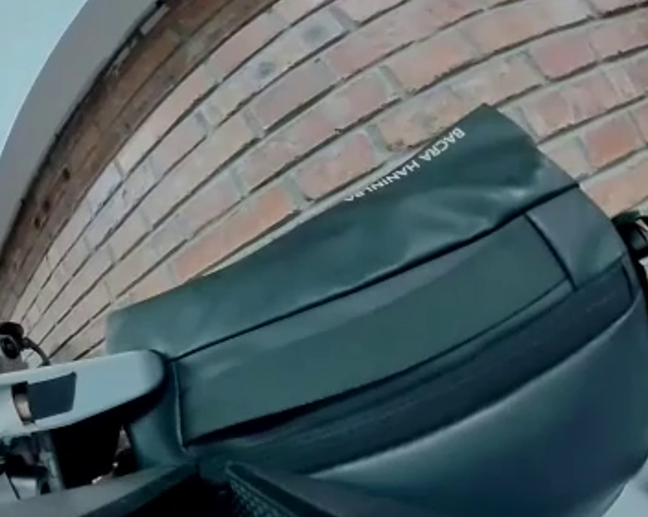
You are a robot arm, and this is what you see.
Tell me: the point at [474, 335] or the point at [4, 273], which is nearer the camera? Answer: the point at [474, 335]
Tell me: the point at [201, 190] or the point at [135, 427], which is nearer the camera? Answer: the point at [135, 427]
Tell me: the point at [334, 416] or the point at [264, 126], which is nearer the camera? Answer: the point at [334, 416]
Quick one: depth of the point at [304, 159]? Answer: around 15.0 inches
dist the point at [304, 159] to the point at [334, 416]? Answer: around 13.3 inches
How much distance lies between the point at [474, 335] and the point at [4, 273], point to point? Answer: around 46.2 inches
